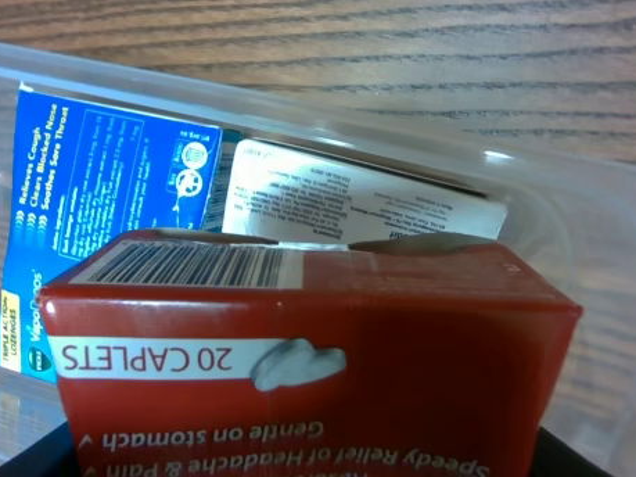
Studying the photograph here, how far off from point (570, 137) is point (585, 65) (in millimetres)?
24

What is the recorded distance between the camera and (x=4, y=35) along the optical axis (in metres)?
0.192

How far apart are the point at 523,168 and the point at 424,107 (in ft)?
0.138

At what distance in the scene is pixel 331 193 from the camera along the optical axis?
0.130m

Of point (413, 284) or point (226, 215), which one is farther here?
point (226, 215)

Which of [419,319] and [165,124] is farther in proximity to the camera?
[165,124]

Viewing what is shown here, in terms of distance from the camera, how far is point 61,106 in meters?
0.154

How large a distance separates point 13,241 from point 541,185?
0.646 ft

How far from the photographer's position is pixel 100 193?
0.505ft

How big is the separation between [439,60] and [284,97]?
5.9 centimetres

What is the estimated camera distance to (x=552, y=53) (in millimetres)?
158

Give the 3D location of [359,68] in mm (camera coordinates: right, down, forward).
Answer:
(15, -64, 170)

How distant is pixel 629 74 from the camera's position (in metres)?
0.156

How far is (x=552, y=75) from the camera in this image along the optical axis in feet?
0.524

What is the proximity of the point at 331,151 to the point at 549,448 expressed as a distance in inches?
5.20

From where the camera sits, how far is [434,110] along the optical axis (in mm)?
168

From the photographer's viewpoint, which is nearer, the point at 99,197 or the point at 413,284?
the point at 413,284

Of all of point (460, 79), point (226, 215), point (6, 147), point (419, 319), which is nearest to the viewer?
point (419, 319)

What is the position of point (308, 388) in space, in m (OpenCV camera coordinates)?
(-0.001, 0.019, 0.056)

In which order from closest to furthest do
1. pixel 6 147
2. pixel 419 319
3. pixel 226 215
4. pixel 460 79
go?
1. pixel 419 319
2. pixel 226 215
3. pixel 460 79
4. pixel 6 147

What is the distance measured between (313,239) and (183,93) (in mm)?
94

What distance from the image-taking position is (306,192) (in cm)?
13.1

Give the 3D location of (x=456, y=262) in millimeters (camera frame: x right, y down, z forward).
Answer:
(21, 4, 68)
